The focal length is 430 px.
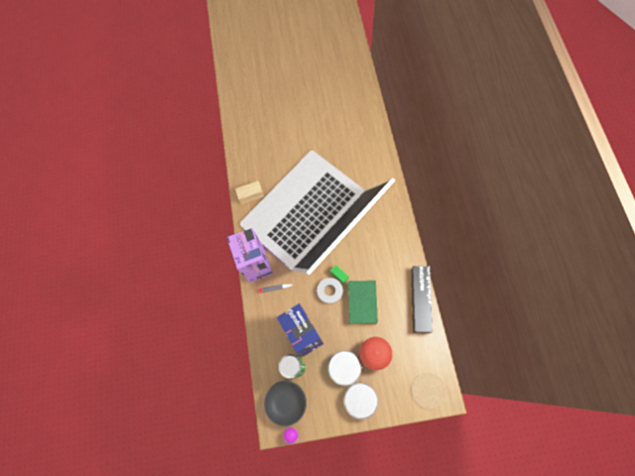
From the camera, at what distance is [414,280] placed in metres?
1.141

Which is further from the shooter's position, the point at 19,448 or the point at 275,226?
the point at 19,448

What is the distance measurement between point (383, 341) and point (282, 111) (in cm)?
78.1

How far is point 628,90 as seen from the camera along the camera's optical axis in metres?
2.305

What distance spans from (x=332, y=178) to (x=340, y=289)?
33.3cm

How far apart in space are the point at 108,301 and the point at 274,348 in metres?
1.326

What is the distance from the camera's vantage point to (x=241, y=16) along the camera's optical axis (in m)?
1.504

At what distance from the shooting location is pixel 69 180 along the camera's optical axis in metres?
2.325

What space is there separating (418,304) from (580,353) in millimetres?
373

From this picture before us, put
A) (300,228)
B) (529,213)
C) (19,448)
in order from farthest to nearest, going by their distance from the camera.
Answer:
(19,448) > (300,228) > (529,213)

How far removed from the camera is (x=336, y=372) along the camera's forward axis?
3.545 feet

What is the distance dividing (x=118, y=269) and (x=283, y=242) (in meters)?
1.309

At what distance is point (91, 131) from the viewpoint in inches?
95.16

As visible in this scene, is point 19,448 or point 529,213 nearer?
point 529,213

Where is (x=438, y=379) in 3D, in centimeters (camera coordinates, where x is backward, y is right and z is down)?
(-109.2, 30.6, 36.0)

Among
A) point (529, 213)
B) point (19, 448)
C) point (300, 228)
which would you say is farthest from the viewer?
point (19, 448)

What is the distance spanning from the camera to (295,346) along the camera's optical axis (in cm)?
96.9

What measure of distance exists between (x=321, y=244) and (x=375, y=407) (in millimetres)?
425

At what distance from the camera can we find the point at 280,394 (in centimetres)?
110.1

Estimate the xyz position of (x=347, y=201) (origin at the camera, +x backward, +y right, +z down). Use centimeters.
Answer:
(-124.7, 8.7, -10.5)

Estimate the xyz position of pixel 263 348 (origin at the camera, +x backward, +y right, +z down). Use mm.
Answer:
(-1143, -145, 296)

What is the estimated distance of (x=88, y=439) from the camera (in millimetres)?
1905

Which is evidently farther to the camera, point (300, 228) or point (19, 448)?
point (19, 448)
